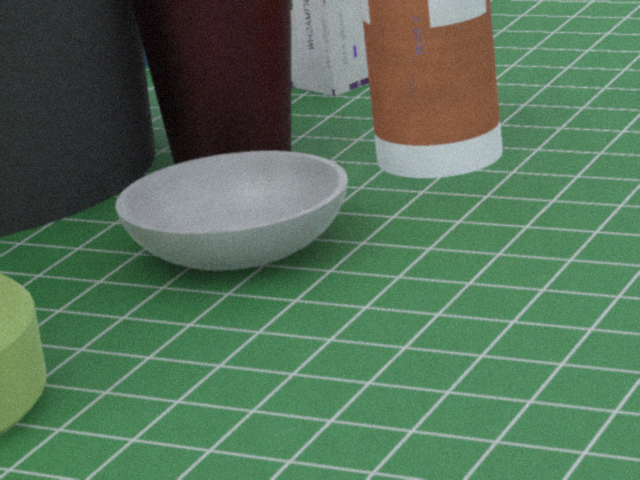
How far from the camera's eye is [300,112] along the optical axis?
39.87 inches

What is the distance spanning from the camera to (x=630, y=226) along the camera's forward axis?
823mm

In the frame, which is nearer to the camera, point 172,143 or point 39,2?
point 39,2

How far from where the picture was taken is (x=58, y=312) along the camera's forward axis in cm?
80.4

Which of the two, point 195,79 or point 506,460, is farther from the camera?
point 195,79

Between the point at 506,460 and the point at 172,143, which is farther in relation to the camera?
the point at 172,143

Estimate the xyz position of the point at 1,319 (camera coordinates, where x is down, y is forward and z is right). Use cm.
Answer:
(2.8, 71.1, -11.1)

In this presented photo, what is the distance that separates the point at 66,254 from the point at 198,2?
0.403ft

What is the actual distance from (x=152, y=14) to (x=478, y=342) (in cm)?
24.7

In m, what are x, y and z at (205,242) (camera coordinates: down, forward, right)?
(0.001, 0.795, -0.044)

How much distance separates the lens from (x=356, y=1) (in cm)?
102.6

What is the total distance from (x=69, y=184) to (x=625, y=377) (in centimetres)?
30.7

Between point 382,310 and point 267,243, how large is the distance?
0.058 metres

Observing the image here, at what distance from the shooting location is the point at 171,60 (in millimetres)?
901

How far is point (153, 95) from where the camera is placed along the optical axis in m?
1.068

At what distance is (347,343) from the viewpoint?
747mm

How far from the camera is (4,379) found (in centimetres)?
69.9
